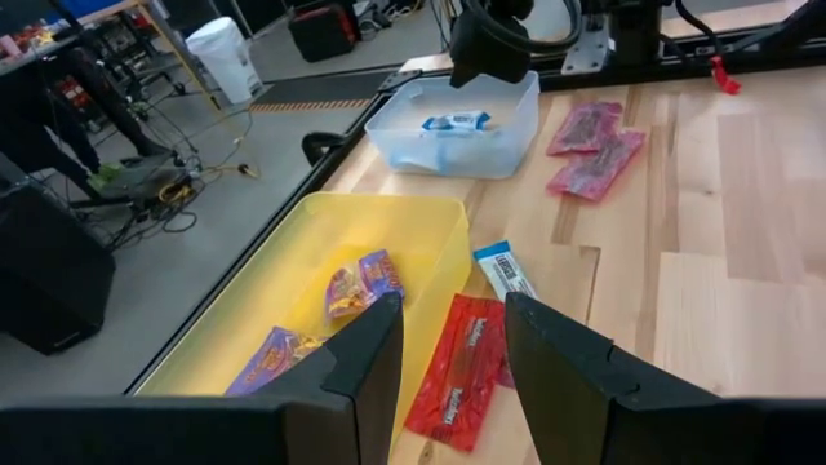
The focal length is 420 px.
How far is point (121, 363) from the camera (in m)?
1.725
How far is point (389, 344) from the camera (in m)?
0.081
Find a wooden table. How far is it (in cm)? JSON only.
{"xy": [736, 258], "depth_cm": 30.4}
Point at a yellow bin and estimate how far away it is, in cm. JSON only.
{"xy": [426, 226], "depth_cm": 38.7}
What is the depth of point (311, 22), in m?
3.774
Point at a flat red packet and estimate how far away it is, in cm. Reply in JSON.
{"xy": [461, 370], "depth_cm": 29.8}
